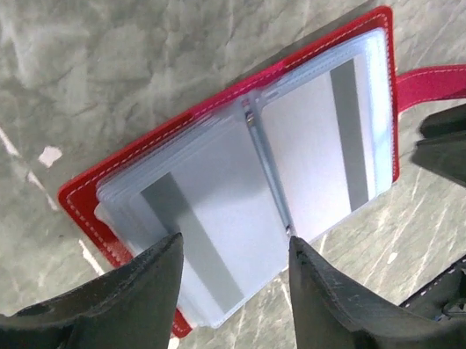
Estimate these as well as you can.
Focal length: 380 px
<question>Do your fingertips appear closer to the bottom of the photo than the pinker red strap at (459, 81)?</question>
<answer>yes</answer>
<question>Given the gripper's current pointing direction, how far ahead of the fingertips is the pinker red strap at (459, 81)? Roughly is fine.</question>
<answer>97 mm</answer>
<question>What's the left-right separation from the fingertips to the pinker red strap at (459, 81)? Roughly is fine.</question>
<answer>118 mm right</answer>
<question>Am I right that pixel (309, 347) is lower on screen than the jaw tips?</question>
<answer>yes</answer>
